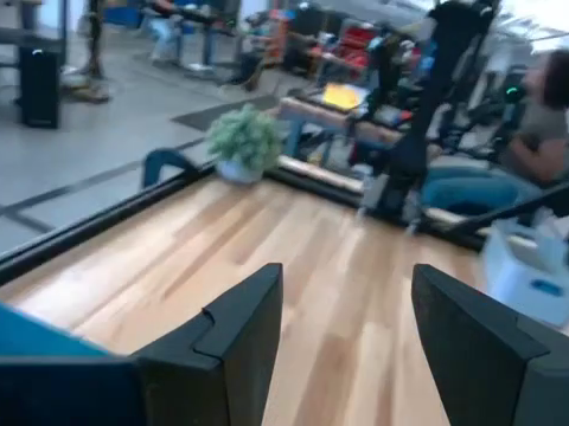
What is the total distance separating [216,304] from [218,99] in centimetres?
534.3

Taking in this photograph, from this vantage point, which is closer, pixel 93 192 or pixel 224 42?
pixel 93 192

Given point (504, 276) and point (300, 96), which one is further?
point (300, 96)

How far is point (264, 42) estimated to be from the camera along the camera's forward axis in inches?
200.11

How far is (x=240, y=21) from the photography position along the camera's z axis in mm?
5108

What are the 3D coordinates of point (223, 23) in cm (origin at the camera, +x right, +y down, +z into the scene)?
(-81.2, -257.0, 528.1)

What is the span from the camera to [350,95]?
223.5 cm

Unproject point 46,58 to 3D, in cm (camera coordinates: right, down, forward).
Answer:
(-166.2, -108.8, 284.8)

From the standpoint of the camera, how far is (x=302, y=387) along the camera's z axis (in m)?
0.373

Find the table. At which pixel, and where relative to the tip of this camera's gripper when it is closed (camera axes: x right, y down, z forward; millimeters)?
[346,284], offset (71, 84, 442)

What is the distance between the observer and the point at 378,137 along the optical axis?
70.14 inches

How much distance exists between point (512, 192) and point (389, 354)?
1.820 m

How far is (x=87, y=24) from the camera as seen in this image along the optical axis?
4.026 m

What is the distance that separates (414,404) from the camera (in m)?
0.380

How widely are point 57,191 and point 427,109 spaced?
2262 mm

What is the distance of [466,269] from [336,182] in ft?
1.113

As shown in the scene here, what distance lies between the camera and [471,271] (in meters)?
0.672

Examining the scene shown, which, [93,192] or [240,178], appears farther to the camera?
[93,192]
